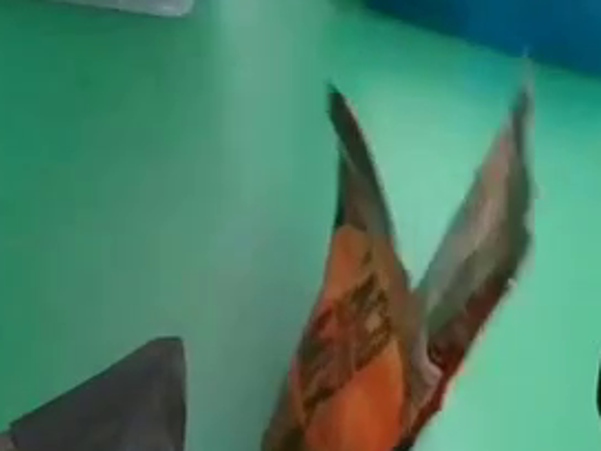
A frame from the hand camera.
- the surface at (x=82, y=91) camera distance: 357 millimetres.
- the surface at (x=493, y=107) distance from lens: 394 millimetres.
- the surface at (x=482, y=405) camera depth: 264 millimetres.
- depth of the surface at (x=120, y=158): 329 millimetres.
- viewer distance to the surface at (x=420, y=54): 420 millimetres.
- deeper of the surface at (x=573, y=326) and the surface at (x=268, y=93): The surface at (x=268, y=93).
